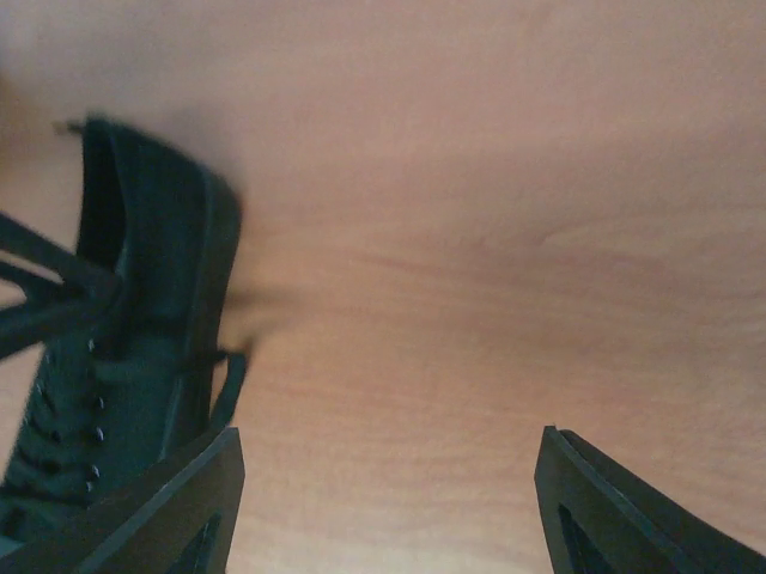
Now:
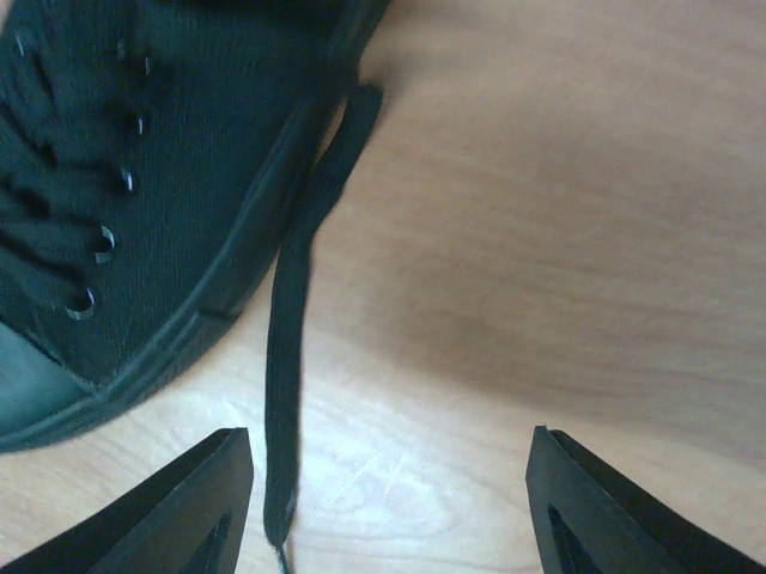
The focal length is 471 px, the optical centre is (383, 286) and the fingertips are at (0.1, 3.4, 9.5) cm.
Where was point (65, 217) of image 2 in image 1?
[68, 466]
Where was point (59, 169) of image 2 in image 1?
[62, 442]
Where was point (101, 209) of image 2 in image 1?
[88, 457]
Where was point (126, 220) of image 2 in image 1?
[102, 459]
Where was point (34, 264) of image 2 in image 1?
[54, 501]
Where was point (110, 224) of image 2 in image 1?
[95, 462]
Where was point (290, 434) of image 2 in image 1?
out of view
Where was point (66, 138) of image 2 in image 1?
[63, 423]
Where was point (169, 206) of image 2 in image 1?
[126, 436]
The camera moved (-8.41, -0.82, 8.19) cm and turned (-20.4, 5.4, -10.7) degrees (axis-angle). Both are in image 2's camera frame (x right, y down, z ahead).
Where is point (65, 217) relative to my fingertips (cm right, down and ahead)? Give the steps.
In image 1: (68, 466)
Lens distortion: too large to triangulate
Estimated depth ≈ 11.2 cm
Right of the camera ≈ -7.7 cm
Down from the camera ≈ -1.7 cm
From the fingertips = (right, down, depth) - fingertips = (-7.7, -1.7, 11.2) - (0.1, 3.4, 9.5) = (-7.8, -5.1, 1.7) cm
Between the fingers? no
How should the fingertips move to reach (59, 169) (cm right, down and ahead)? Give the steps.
In image 1: (62, 442)
Lens distortion: too large to triangulate
Estimated depth ≈ 10.9 cm
Right of the camera = (x - centre x) * depth / focal length = (59 - 383) * 10.9 / 471 = -7.5 cm
Down from the camera = (y - centre y) * depth / focal length = (169 - 286) * 10.9 / 471 = -2.7 cm
From the fingertips = (right, down, depth) - fingertips = (-7.5, -2.7, 10.9) - (0.1, 3.4, 9.5) = (-7.6, -6.1, 1.4) cm
Between the fingers? no
